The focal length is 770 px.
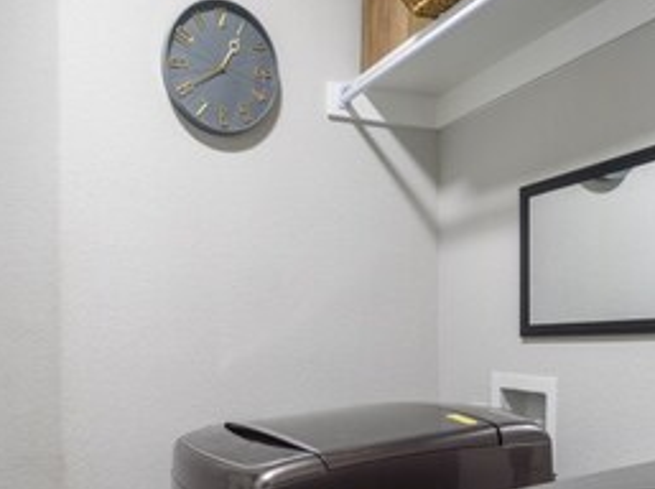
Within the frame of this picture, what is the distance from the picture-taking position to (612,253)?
4.87 feet

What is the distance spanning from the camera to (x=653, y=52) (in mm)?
1436

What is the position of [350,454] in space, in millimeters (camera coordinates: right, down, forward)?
(37, 332, 1179)

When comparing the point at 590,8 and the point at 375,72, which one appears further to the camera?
the point at 375,72

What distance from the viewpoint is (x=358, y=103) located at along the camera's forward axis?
2.07 meters

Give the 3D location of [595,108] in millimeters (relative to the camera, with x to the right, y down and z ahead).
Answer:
(544, -269, 1580)

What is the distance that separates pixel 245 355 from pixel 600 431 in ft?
2.79

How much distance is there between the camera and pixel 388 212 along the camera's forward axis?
2.09m

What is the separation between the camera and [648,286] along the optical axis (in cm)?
139

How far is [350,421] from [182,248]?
0.69 meters

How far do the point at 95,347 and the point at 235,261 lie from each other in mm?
390

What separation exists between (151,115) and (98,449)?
0.78 metres

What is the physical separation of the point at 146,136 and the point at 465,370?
0.98 metres

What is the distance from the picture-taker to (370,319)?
2030mm

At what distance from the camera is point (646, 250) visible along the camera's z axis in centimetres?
141

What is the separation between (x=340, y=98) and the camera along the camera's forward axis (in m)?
2.05

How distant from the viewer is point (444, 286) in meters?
2.10

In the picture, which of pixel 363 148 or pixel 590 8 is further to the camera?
pixel 363 148

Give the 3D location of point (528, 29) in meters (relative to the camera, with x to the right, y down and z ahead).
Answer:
(0.43, -0.45, 1.68)

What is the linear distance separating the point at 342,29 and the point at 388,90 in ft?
0.66
